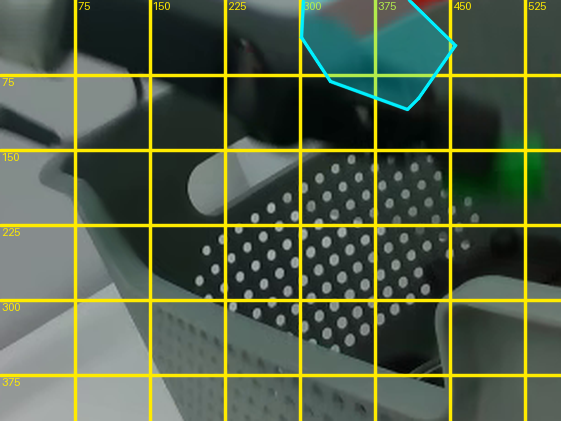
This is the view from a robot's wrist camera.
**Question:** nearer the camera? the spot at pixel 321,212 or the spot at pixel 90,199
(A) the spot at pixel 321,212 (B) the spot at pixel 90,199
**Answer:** (B)

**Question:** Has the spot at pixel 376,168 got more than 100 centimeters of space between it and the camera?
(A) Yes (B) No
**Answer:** (B)

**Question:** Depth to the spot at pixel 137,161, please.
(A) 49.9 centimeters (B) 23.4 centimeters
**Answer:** (A)

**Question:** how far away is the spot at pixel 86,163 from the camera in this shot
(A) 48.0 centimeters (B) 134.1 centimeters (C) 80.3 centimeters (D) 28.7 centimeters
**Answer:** (A)

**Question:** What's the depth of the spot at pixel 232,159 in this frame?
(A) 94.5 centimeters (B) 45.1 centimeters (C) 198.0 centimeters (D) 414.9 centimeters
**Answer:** (A)

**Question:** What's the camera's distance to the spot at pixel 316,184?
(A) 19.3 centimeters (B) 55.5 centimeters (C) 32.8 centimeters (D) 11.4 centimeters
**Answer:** (B)

